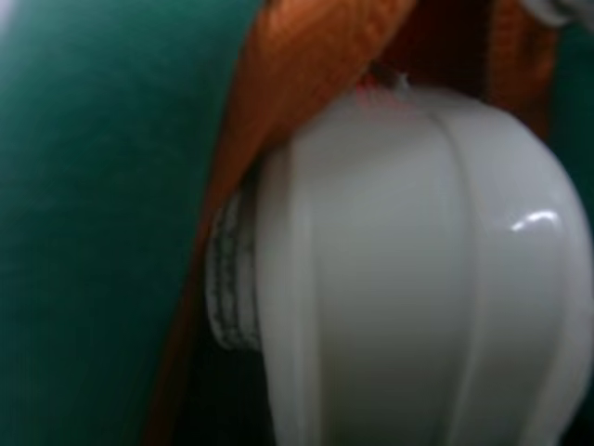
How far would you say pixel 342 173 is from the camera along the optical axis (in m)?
0.064

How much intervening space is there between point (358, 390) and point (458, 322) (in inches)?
0.79

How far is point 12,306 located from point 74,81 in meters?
0.029

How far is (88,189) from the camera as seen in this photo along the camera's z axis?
0.047m

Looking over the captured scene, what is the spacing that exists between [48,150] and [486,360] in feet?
0.242

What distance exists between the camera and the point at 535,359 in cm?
6.2

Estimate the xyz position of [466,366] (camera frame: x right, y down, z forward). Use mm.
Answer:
(29, 24, 62)

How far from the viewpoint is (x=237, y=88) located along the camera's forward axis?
0.188ft

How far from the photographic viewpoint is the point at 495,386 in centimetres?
6.4

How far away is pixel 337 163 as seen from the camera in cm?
6.4

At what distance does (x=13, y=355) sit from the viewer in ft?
0.128

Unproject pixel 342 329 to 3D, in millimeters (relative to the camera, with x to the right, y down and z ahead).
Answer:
(7, 17, 59)

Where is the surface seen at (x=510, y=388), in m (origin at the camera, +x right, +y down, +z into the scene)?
(0.038, 0.029, 0.064)

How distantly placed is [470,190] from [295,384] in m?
0.045

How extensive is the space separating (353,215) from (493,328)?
3.0cm

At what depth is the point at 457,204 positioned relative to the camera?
0.062 m

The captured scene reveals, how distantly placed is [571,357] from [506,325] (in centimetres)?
1.3

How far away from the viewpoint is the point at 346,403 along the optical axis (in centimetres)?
6.2
